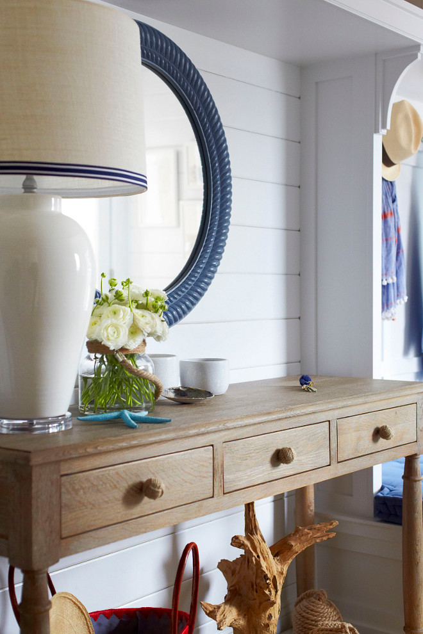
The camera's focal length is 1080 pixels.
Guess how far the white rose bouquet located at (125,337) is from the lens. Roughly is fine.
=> About 2.22m from the camera.
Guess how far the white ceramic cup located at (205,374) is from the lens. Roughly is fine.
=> About 2.52m from the camera.
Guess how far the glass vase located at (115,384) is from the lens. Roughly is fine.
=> About 2.26m from the camera.
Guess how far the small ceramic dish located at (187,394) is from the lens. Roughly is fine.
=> About 2.42m from the camera.
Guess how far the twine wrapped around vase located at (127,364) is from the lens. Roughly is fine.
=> About 2.23m from the camera.
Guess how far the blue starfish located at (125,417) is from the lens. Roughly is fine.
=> About 2.12m from the camera.
